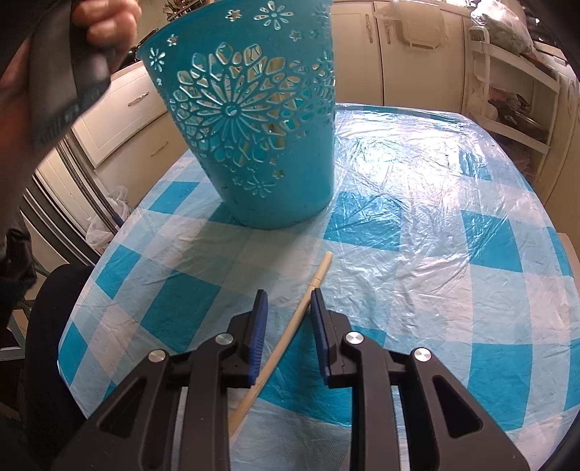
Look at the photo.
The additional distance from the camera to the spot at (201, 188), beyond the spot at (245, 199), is 8.7 cm.
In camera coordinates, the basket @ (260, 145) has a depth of 11.5 cm.
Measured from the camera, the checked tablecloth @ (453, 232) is 13.5 cm away.
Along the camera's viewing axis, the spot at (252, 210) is 15.9 cm out.
